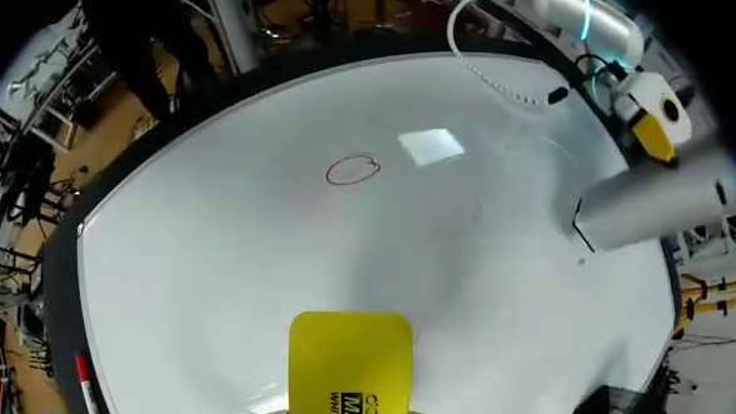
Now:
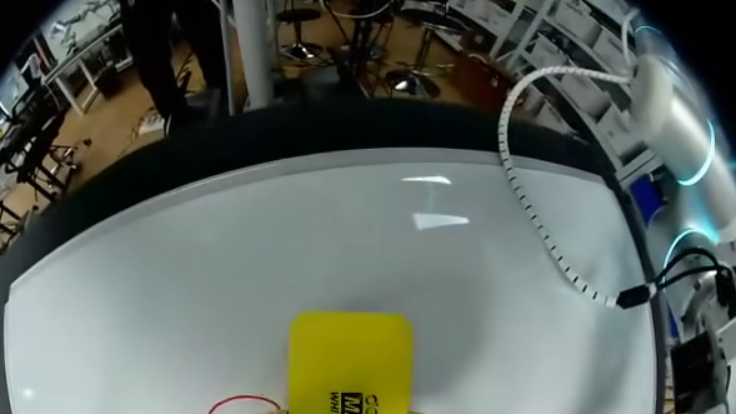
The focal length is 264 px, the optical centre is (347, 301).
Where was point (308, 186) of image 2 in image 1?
[351, 76]
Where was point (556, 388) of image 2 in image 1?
[537, 160]
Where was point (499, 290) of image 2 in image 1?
[472, 108]
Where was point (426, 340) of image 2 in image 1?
[439, 125]
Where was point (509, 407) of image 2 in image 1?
[506, 161]
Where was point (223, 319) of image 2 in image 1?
[325, 129]
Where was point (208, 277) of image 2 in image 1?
[309, 116]
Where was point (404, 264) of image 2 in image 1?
[415, 98]
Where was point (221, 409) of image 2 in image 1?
[335, 169]
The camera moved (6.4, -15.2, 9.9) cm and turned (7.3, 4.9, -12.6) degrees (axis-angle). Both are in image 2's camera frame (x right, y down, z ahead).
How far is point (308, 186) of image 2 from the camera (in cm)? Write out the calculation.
In image 1: (351, 76)
Lens distortion: too large to triangulate
Estimated depth: about 16.0 cm
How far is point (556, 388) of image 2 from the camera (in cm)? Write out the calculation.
In image 1: (537, 160)
Lens distortion: too large to triangulate
Estimated depth: about 15.0 cm
